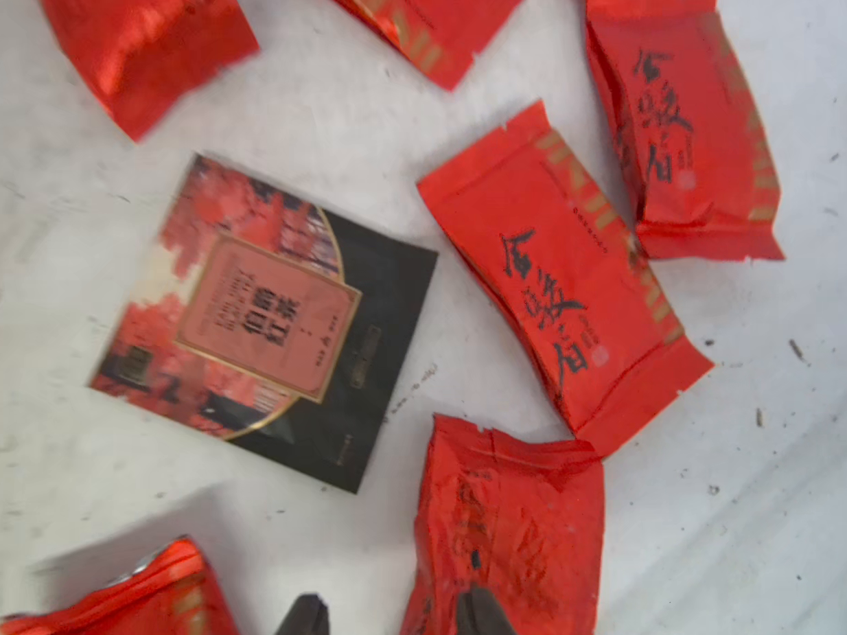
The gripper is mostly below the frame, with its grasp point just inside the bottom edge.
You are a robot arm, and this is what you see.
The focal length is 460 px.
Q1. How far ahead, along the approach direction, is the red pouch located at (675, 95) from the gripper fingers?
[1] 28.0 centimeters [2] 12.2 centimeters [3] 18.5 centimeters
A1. [2] 12.2 centimeters

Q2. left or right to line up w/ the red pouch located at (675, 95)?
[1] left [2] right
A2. [2] right

